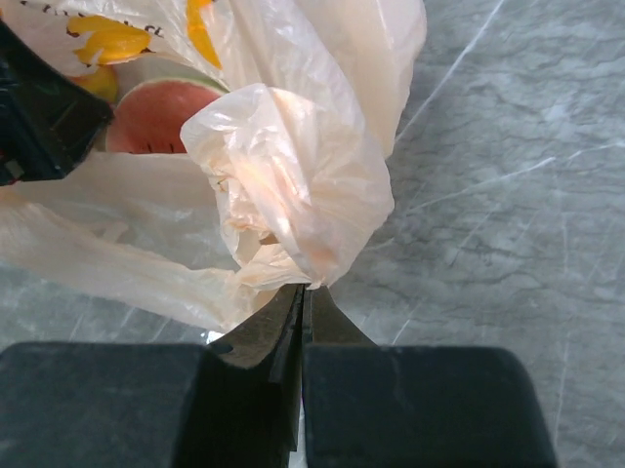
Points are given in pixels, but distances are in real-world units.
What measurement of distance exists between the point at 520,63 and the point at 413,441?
0.897 ft

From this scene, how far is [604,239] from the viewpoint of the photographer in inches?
8.37

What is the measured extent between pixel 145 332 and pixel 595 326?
0.286 m

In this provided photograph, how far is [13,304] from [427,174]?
34.2cm

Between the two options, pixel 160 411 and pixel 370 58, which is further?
pixel 370 58

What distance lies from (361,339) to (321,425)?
5.4cm

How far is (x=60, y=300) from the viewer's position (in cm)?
30.0

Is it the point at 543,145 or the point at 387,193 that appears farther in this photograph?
the point at 543,145

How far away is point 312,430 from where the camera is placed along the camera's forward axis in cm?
3.0

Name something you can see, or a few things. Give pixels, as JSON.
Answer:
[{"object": "watermelon wedge", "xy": [156, 115]}, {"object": "knot", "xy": [293, 194]}]

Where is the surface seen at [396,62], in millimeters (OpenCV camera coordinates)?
(36, -79, 178)

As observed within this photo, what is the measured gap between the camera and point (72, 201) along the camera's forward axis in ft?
0.812

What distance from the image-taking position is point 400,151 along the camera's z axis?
0.824 ft

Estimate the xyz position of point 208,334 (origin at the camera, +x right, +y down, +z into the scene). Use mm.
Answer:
(-77, 70, 262)

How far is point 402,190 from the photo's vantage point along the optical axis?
9.69 inches

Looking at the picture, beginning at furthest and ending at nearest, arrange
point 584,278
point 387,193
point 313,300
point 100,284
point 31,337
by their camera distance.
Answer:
point 31,337, point 100,284, point 584,278, point 387,193, point 313,300

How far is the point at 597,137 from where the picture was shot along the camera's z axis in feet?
0.730

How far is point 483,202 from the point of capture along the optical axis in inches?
9.15
